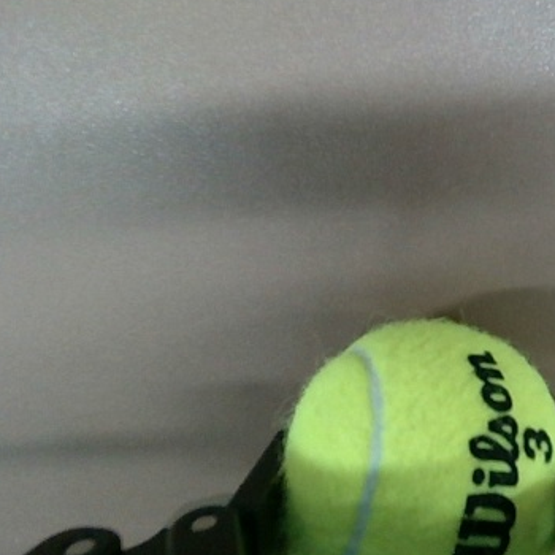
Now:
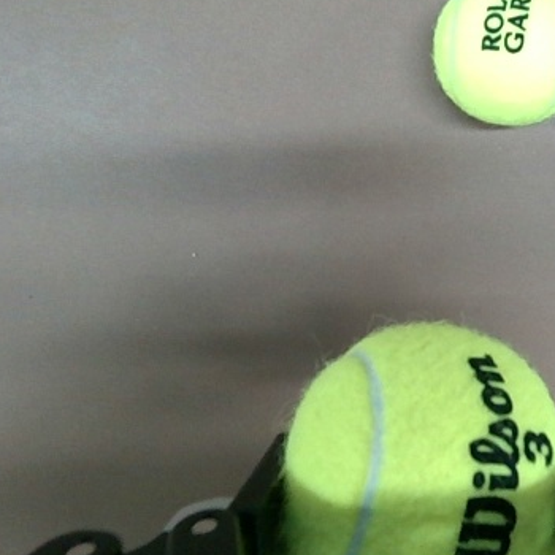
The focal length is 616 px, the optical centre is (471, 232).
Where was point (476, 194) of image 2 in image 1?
[5, 121]
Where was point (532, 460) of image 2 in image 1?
moved
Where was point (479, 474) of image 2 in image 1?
moved
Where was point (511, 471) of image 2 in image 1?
moved
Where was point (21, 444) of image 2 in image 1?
out of view
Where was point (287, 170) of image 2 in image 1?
out of view
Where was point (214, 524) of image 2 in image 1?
on the gripper
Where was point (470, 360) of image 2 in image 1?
moved
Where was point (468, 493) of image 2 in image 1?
moved
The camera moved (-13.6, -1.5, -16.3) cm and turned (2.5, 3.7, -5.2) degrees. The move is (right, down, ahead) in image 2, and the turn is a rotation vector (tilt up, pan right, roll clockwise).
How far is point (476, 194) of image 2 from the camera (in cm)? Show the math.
In image 1: (5, 121)
Lens distortion: too large to triangulate
Depth by eye ≈ 32.0 cm
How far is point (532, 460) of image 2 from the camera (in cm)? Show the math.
In image 1: it moved, so can't triangulate
Depth by eye ≈ 12.0 cm
